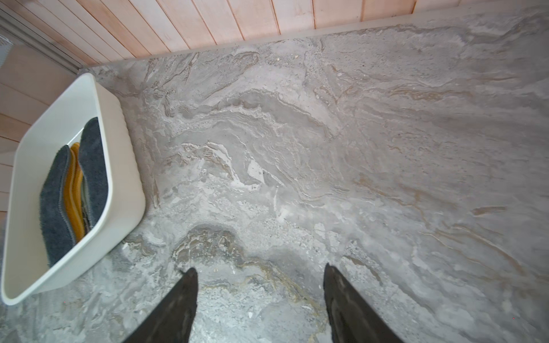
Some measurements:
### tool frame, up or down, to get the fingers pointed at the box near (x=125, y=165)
down

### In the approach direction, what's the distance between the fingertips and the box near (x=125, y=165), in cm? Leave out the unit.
22.2

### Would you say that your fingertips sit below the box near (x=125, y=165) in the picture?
yes

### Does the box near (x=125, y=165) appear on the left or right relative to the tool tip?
left

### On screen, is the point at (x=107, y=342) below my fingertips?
yes

